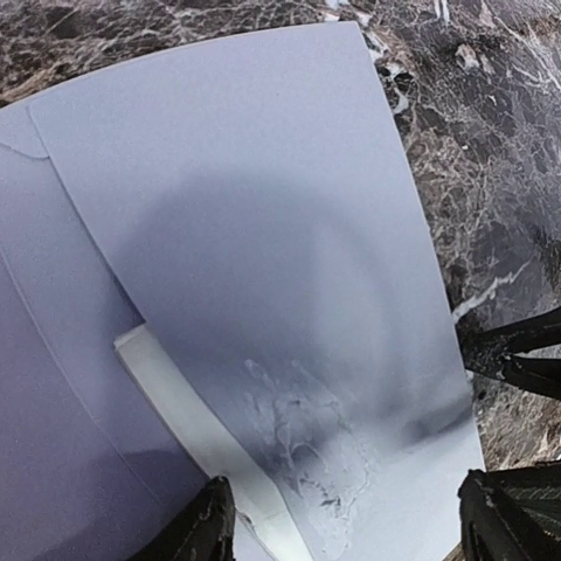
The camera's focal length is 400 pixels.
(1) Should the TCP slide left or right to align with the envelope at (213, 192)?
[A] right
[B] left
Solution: B
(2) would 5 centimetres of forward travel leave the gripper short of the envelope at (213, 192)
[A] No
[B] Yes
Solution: A
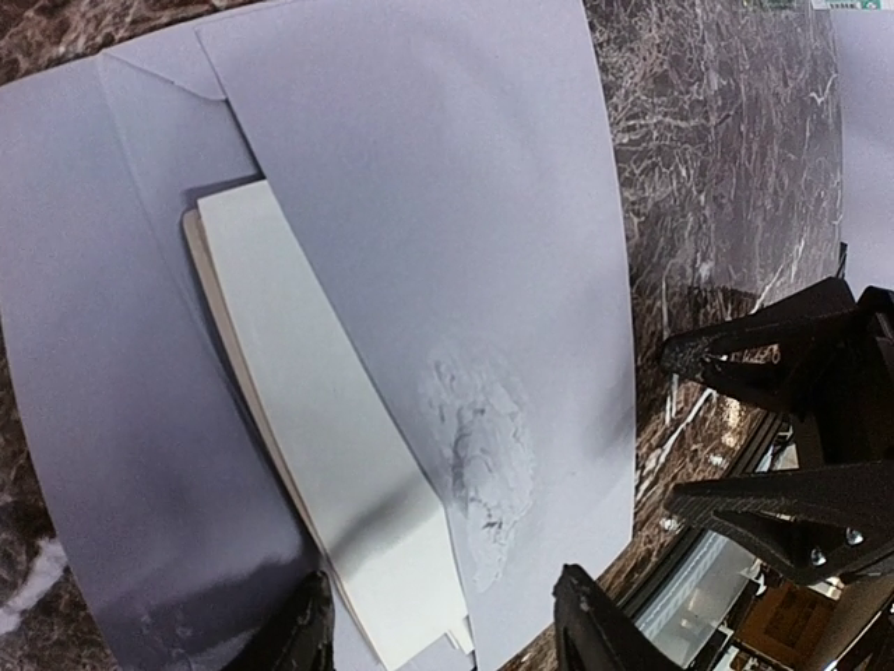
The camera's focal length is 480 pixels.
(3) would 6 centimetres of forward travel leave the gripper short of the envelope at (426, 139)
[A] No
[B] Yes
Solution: A
